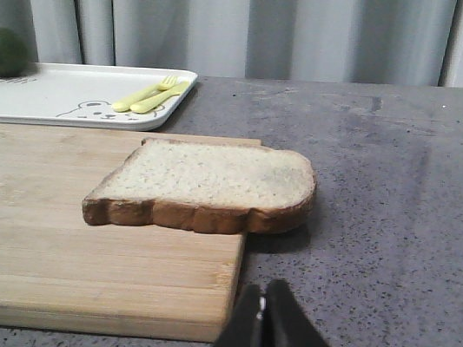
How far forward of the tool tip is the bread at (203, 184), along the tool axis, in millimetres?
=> That'd be 171 millimetres.
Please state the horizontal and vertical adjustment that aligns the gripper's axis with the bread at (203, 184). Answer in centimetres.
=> Move 4.3 centimetres left and 2.0 centimetres down.
